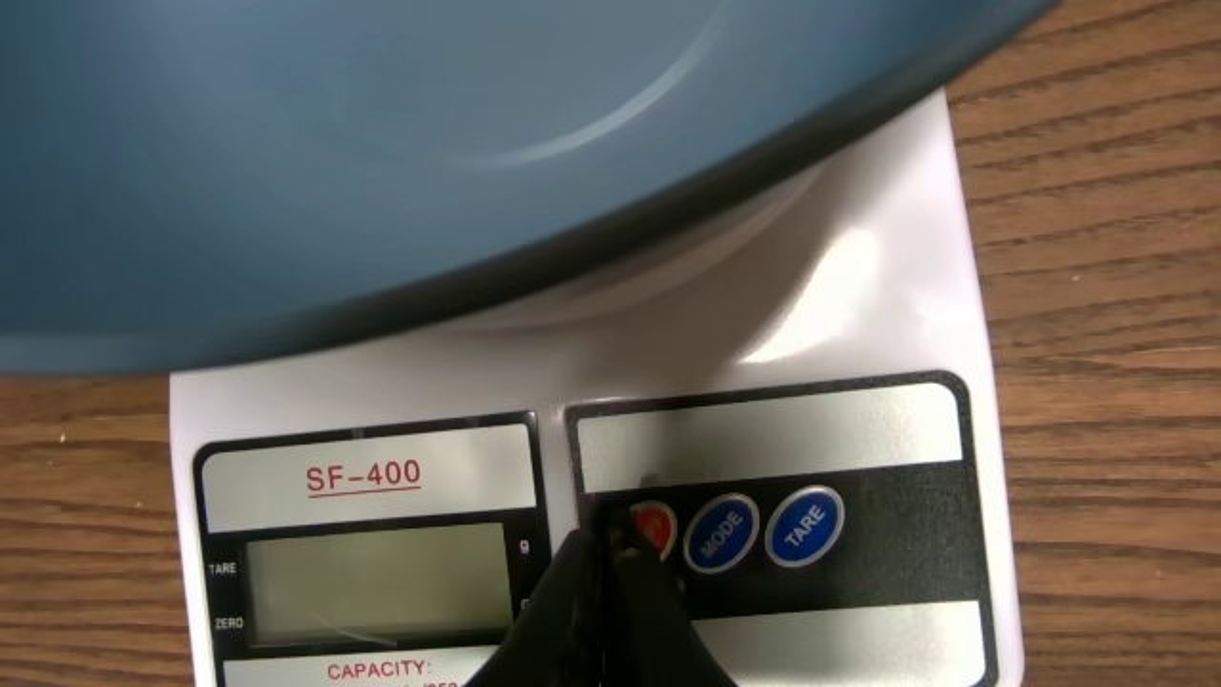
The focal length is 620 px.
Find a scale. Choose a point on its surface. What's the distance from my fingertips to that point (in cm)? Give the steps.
Where the fingertips would meet: at (606, 564), depth ≈ 9.5 cm
Scale: at (739, 388), depth ≈ 10.8 cm
Forward = object depth − fingertip depth = 10.8 − 9.5 = 1.3 cm
Right of the fingertips ≈ 2.3 cm
Down from the fingertips ≈ -2.6 cm
Total distance = √(forward² + right² + down²) = √(1.3² + 2.3² + (-2.6)²) = 3.7 cm
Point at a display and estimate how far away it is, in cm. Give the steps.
Position in the image: (388, 584)
Opposite edges: (375, 533), (383, 641)
Apparent span = √((383 − 375)² + (641 − 533)²) = 108 px
True span ≈ 2.0 cm
Distance = focal length × true span ÷ apparent span = 620 × 2.0 ÷ 108 = 11.5 cm
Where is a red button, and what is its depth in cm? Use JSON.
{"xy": [651, 512], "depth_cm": 10.9}
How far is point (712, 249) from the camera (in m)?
0.109
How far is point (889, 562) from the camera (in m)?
0.105
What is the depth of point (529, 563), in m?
0.111
